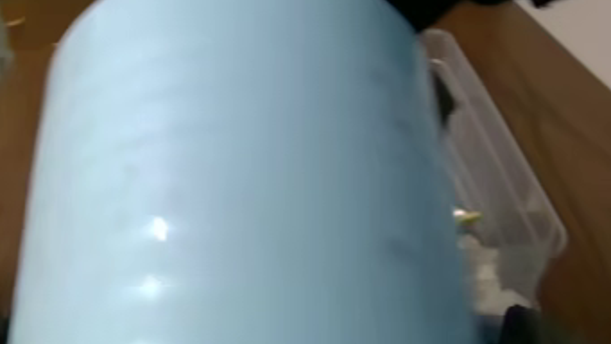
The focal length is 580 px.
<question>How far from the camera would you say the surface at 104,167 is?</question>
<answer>0.080 m</answer>
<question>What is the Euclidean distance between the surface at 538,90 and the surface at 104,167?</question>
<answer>0.720 m</answer>
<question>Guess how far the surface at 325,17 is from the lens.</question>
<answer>0.091 m</answer>
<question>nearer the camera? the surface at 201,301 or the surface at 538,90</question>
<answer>the surface at 201,301</answer>
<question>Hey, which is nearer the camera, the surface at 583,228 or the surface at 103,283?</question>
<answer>the surface at 103,283</answer>
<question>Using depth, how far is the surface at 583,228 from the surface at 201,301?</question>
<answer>0.542 m</answer>
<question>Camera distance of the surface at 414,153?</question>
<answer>0.091 m</answer>
